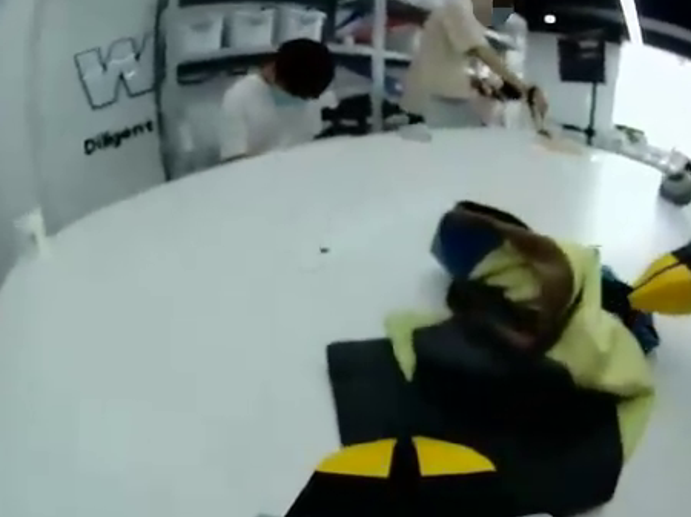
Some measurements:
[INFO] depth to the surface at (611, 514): 0.067 meters
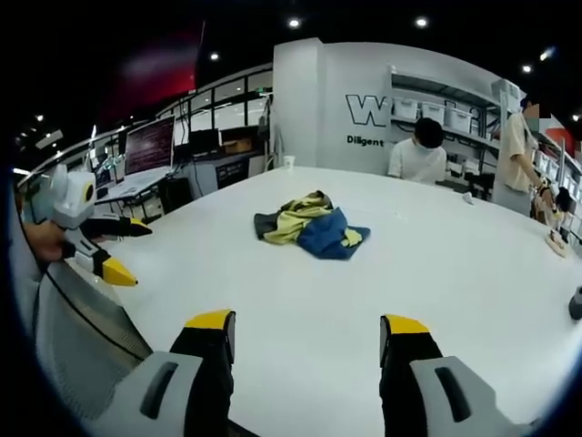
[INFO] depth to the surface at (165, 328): 0.200 meters
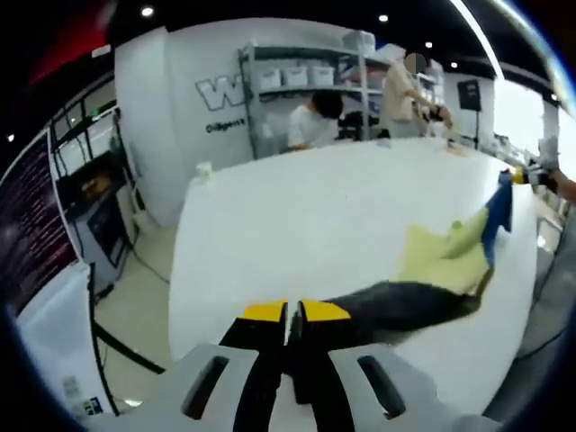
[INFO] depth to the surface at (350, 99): 2.640 meters
